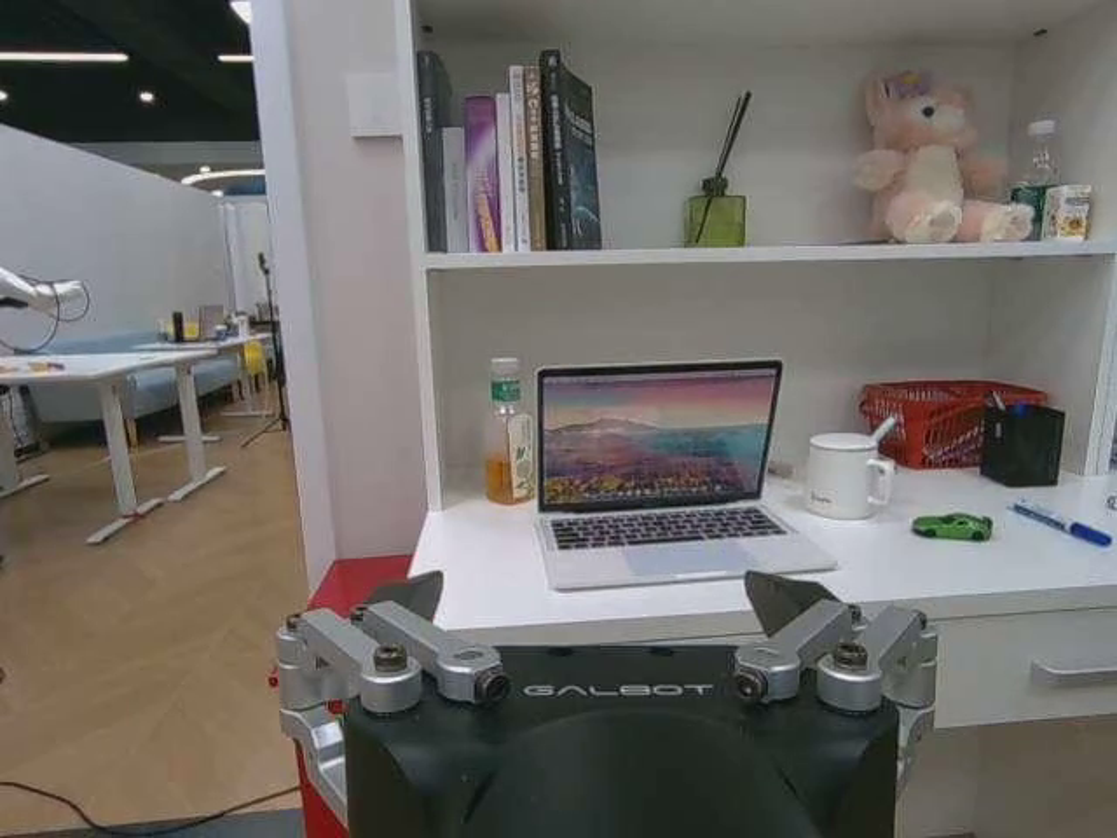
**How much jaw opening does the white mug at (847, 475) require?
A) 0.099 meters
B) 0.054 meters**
A

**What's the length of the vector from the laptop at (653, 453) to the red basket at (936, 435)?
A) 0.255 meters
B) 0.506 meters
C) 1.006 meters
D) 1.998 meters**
B

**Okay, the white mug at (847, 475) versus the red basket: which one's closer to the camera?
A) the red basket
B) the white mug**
B

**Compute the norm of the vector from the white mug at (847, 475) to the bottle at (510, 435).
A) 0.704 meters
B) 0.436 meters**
B

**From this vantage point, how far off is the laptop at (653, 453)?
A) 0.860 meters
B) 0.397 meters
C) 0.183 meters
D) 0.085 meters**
A

